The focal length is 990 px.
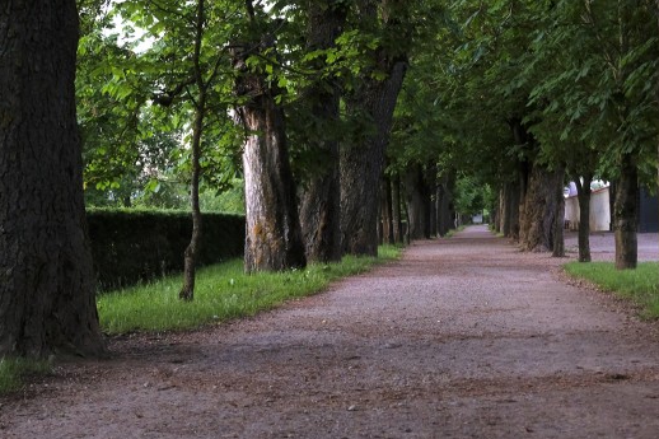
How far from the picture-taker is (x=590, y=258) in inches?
965

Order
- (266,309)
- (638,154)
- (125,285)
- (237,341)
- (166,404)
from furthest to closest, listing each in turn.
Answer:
(125,285)
(638,154)
(266,309)
(237,341)
(166,404)

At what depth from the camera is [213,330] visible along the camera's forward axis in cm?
1077

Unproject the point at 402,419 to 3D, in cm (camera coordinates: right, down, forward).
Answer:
(45, 121, 607)

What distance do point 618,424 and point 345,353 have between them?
3.50 m

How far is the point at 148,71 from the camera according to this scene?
47.2 feet

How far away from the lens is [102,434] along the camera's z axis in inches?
228

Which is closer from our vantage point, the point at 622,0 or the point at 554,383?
the point at 554,383

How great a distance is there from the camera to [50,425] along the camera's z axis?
19.8 ft

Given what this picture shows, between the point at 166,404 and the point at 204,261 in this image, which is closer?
the point at 166,404

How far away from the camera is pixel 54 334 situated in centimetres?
809

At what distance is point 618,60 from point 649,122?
121 cm

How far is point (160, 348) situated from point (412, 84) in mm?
20363

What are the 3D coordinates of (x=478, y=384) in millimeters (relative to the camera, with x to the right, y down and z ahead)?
(1079, 1190, 7141)

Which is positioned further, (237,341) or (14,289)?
(237,341)

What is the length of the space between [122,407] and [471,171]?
33123 millimetres

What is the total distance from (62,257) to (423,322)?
14.8ft

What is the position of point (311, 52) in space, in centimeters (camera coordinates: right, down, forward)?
(-30, -277, 1644)

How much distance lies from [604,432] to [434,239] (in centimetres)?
4966

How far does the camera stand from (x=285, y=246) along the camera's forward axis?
18105 mm

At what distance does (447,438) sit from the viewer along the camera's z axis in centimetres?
554

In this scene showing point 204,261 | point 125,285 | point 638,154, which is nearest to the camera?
point 638,154

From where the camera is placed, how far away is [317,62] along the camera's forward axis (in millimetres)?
17487
